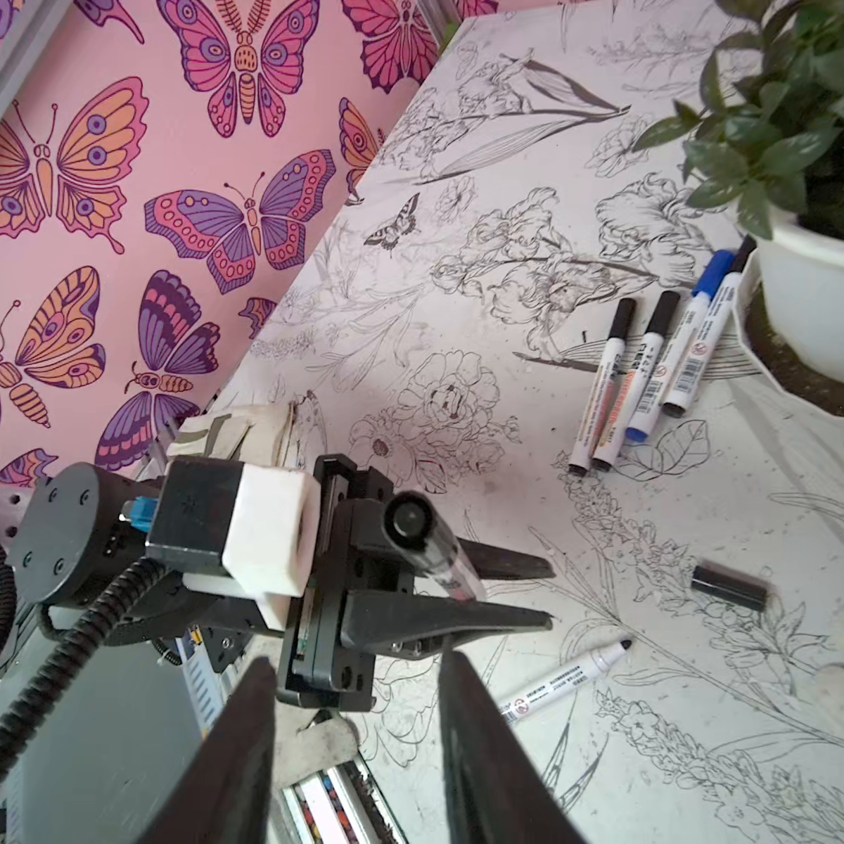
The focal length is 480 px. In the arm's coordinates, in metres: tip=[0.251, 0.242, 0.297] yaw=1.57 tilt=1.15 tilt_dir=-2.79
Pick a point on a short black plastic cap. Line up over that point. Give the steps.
Short black plastic cap: at (730, 586)
Where the gripper would land: (637, 711)
Offset right in the image ≈ 0.068 m
Offset up in the image ≈ 0.056 m
Image right, in the arm's axes = (cos(yaw), sin(yaw)) = (cos(1.57), sin(1.57)) = (0.001, 1.000)
Image up, in the arm's axes = (-sin(yaw), cos(yaw)) = (-1.000, 0.001)
Move = offset right × image right + offset up × image up = 0.068 × (0.001, 1.000) + 0.056 × (-1.000, 0.001) = (-0.056, 0.068) m
Target = tip + move = (0.251, 0.242) + (-0.056, 0.068) = (0.195, 0.310) m
Distance to move = √((-0.056)² + 0.068²) = 0.088 m
Lined up before moving (within 0.02 m)? 0.088 ≥ 0.02, so no
